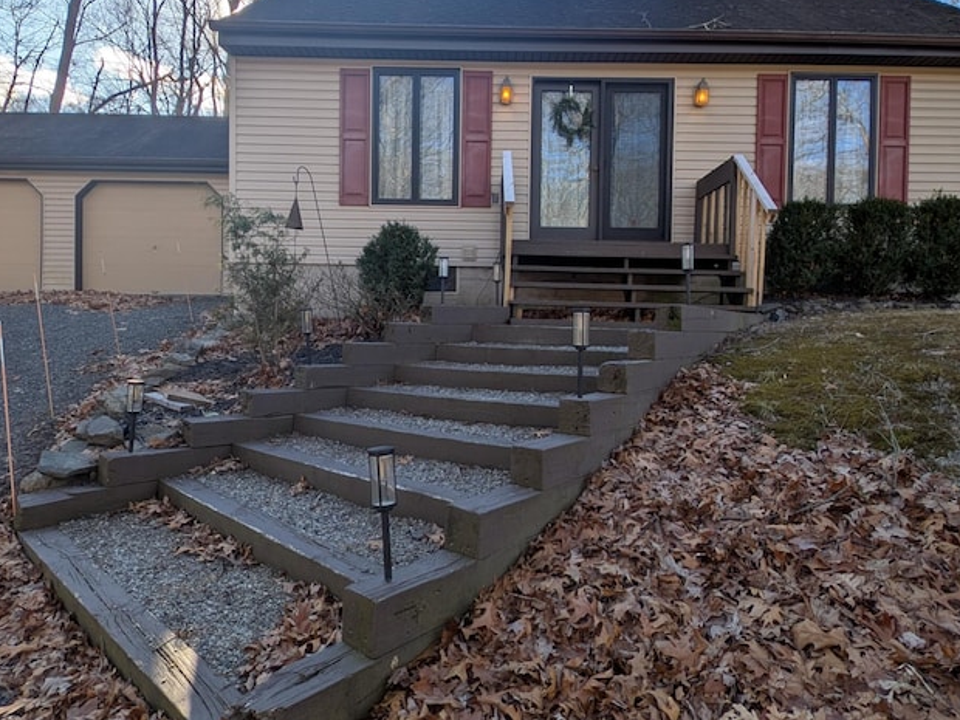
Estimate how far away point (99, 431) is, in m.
4.426
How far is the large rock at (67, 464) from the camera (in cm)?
416.8
